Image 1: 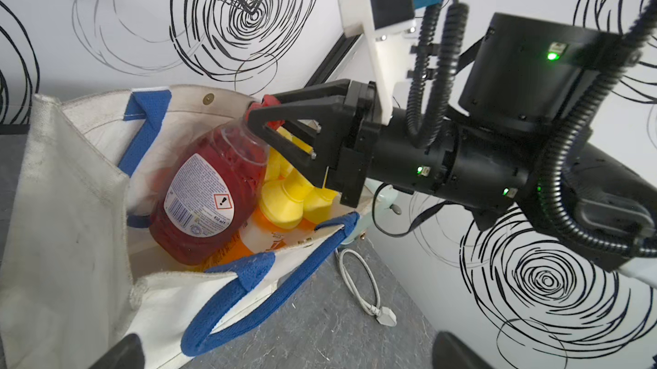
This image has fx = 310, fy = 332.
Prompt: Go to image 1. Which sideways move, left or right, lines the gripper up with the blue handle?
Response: Left

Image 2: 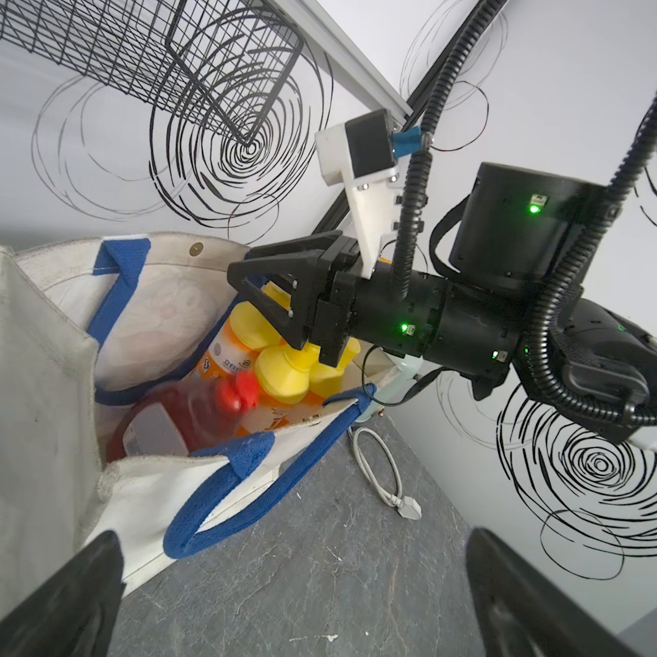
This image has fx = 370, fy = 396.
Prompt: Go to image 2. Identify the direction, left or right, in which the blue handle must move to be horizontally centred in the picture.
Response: Right

